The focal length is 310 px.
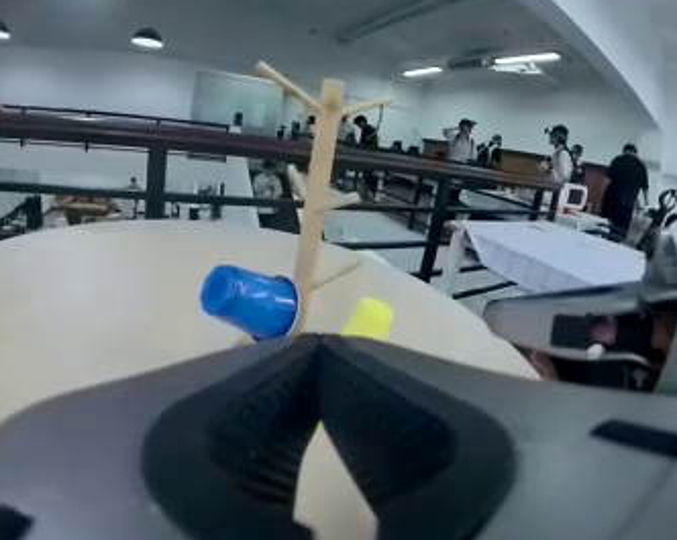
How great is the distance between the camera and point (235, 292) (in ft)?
0.896

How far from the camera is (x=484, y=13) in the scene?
139.27 inches

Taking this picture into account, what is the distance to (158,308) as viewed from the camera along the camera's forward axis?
1.474ft

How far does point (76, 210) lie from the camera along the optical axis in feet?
18.183

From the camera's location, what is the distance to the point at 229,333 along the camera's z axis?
443 mm

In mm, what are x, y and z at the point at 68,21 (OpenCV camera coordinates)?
(-4770, -3960, 3018)

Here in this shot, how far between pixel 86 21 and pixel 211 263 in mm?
6355

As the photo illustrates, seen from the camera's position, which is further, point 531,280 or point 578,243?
point 578,243

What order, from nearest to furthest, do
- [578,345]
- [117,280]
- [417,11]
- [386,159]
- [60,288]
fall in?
[578,345] < [60,288] < [117,280] < [386,159] < [417,11]

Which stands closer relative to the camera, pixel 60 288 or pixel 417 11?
pixel 60 288

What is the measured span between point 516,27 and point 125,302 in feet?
20.303

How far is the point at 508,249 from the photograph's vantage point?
3.456 ft

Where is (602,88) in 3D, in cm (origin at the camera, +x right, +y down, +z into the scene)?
(511.6, -303.8, 412.4)

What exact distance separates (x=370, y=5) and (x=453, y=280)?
5221mm

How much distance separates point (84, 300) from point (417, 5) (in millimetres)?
5610

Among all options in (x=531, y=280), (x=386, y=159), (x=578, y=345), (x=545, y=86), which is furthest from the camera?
(x=545, y=86)

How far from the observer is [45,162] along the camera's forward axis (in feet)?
12.728

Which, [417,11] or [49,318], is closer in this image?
[49,318]

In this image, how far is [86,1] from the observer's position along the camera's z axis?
2.929m

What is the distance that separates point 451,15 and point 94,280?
19.282 feet

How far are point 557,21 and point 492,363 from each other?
244.3 centimetres

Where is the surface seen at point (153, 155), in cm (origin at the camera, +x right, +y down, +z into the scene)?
(-60.7, -34.6, 85.5)

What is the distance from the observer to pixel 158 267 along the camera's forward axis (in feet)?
1.802
